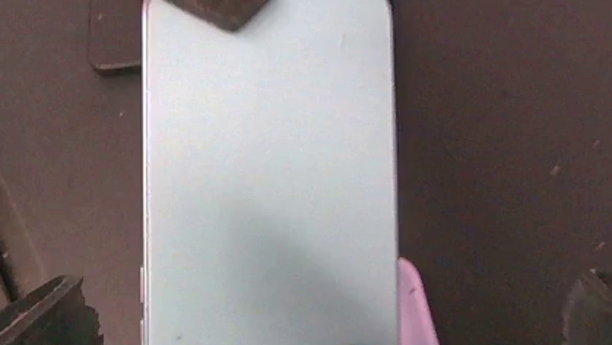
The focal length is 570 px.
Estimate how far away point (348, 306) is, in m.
0.142
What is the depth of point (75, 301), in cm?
8.6
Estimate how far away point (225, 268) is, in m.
0.141
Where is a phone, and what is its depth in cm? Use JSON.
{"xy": [270, 300], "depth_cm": 14.0}
